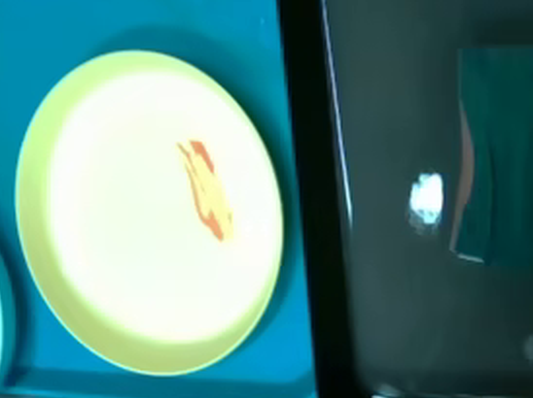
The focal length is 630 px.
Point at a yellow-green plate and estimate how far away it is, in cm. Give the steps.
Pixel: (148, 193)
Edges: (149, 53), (149, 373)
Size in the image = 373 - 53 = 320 px
Physical size: about 18.7 cm
Depth = focal length * physical size / size in the image = 630 * 18.7 / 320 = 36.8 cm
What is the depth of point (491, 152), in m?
0.268
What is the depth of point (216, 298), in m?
0.367
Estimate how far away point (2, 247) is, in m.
0.440
